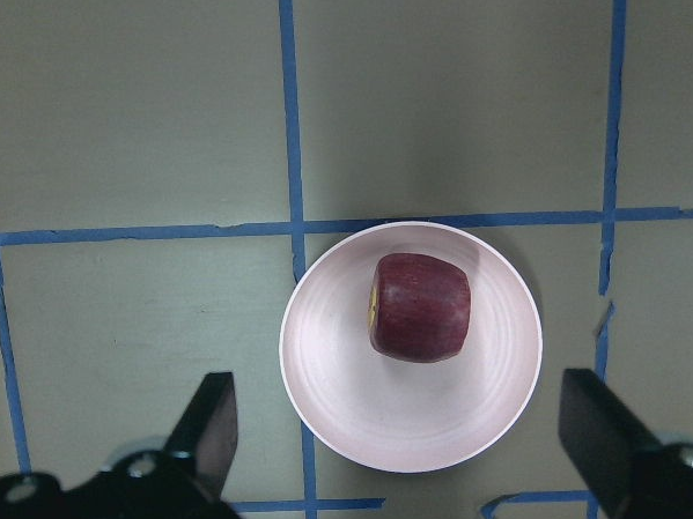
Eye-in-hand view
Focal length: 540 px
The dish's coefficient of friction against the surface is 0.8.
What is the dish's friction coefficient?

0.8

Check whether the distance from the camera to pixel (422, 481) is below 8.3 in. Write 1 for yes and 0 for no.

0

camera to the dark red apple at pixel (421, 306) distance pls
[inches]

~13.7 in

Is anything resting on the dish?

Yes, one object.

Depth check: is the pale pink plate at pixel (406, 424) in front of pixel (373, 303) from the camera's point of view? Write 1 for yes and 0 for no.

0

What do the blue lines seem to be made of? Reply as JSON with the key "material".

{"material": "tape"}

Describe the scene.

A pale pink plate holding a dark red, apple-like object sits on a flat greyish-beige surface. Strips of blue tape form a grid across the surface. Two dark gripper fingers show at the lower left and lower right.

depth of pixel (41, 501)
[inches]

~3.6 in

